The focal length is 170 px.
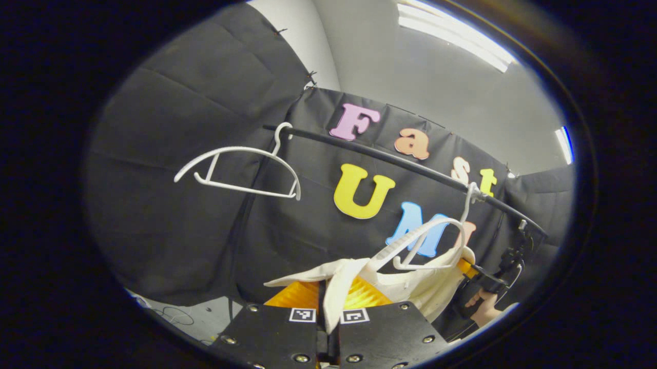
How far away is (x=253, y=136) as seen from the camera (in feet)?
3.030

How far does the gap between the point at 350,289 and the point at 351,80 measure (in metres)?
2.838

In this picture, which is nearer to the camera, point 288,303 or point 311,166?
point 288,303

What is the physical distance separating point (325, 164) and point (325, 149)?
0.369 ft

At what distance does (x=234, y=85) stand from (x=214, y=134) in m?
0.331

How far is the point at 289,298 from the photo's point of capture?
0.086 meters

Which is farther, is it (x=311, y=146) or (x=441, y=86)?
(x=441, y=86)

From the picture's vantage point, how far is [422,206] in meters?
0.905

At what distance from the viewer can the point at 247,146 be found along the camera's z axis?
90.5cm

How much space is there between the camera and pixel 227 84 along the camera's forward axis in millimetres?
574

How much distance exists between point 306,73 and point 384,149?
0.981m

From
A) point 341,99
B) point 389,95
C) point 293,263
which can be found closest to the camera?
point 293,263

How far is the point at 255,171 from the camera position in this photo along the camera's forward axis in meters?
1.048

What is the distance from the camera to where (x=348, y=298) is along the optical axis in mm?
85

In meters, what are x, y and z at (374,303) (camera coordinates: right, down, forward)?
(0.032, 0.089, 0.080)

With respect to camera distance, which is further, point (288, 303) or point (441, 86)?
point (441, 86)

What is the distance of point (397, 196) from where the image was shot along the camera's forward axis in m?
0.952

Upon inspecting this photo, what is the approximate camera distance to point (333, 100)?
114.9cm

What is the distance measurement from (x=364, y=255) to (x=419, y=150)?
34.34 inches

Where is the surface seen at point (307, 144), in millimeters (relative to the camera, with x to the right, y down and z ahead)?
(-136, -316, 1048)

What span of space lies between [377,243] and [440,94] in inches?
89.70

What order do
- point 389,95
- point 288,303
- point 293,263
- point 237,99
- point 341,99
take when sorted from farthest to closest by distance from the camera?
point 389,95 → point 341,99 → point 293,263 → point 237,99 → point 288,303

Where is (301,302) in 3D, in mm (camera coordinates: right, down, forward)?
(-18, 89, 83)
